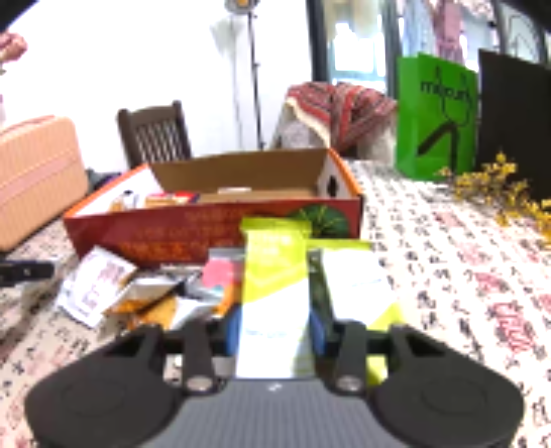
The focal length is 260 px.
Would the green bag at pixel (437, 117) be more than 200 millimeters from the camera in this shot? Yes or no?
yes
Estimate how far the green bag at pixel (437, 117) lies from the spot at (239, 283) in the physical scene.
around 485 millimeters
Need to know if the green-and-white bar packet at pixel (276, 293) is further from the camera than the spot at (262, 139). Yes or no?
no
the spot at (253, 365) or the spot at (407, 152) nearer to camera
the spot at (253, 365)
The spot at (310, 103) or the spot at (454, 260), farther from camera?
the spot at (310, 103)
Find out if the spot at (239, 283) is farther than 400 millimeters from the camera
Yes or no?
no
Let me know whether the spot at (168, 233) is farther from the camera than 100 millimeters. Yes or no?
yes
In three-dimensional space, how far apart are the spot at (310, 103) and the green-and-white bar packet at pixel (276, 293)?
around 1106 millimeters
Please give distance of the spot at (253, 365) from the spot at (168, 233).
around 156 millimeters
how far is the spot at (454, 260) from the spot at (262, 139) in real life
around 1660 millimeters
